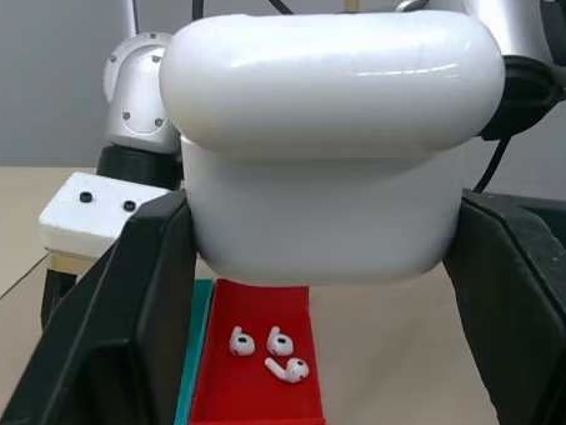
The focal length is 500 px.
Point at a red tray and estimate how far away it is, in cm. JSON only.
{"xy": [253, 405], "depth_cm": 27.8}
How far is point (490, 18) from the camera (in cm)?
25.3
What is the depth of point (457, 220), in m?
0.09
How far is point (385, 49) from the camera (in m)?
0.07
